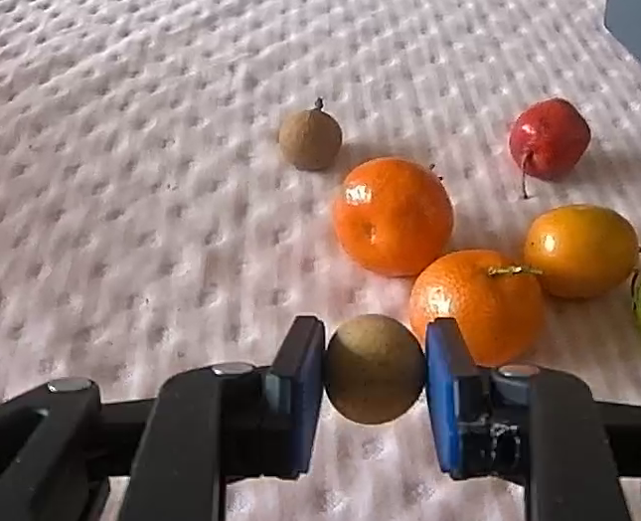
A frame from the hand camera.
Between the small red fruit near [550, 137] and the smoother yellow-orange fruit near [580, 252], the nearer to the camera turns out to be the smoother yellow-orange fruit.
As for the point at [601, 482] and the small brown fruit near [308, 137], the farther away is the small brown fruit near [308, 137].
Looking at the brown round fruit near [376, 369] and the point at [117, 322], the one further back is the point at [117, 322].
The distance of the small red fruit near [550, 137] from the brown round fruit near [376, 369] is about 169 mm.
